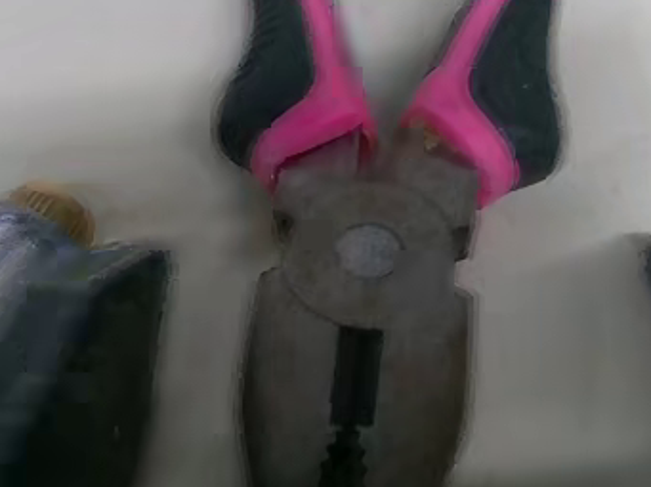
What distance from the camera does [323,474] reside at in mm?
76

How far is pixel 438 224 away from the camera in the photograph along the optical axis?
8.9 cm

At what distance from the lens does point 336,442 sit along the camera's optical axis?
0.076 m

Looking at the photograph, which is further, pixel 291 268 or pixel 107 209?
pixel 107 209

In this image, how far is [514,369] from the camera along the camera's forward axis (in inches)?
3.98

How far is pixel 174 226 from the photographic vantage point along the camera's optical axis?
0.377 feet

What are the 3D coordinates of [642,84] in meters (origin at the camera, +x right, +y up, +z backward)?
(0.053, 0.026, -0.123)

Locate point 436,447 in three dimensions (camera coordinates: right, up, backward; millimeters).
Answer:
(12, -21, -79)

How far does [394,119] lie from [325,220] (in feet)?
0.127

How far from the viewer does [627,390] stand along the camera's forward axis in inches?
3.87

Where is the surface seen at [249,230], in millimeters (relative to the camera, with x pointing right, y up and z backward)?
(-12, 2, -114)

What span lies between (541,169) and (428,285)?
2.7 centimetres

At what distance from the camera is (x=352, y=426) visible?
0.077 m

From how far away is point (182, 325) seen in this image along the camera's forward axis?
106 millimetres

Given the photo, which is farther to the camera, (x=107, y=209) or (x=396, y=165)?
(x=107, y=209)

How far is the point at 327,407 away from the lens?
78 mm

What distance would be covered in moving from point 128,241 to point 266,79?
0.034m

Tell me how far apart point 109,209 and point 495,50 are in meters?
0.063

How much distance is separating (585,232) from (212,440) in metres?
0.061

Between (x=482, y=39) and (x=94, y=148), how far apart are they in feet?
0.213
